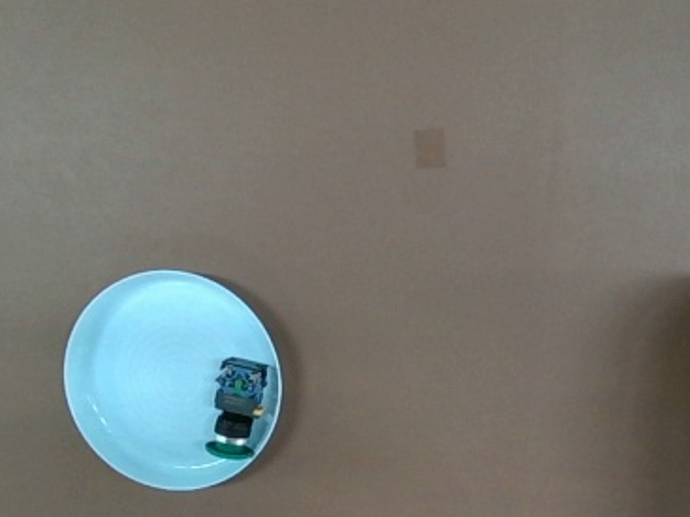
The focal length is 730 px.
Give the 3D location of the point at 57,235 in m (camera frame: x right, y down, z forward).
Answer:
(-0.239, -0.017, 0.626)

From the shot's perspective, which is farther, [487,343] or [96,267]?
[96,267]

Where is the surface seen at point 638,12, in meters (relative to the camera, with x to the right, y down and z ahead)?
(0.217, -0.181, 0.547)

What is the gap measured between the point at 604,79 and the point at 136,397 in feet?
1.493

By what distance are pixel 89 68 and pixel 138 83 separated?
0.139 feet

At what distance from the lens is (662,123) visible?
547 mm

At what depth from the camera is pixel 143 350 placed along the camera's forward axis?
2.026 feet

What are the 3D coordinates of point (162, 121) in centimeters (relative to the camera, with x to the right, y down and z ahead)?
(-14.5, -10.8, 60.8)

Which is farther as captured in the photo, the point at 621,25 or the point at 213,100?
the point at 213,100

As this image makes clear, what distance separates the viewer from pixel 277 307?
60.0 centimetres

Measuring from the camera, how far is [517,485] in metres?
0.575

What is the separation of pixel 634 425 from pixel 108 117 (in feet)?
1.611

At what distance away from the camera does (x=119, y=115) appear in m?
0.613

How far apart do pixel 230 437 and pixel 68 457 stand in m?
0.161

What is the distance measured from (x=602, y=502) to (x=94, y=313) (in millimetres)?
445

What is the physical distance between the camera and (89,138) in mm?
618

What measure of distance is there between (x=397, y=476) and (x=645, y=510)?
8.06 inches

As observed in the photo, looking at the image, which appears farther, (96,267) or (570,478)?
(96,267)

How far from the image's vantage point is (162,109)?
1.993ft

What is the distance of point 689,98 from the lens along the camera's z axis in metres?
0.544

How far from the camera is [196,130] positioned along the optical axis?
0.604 m
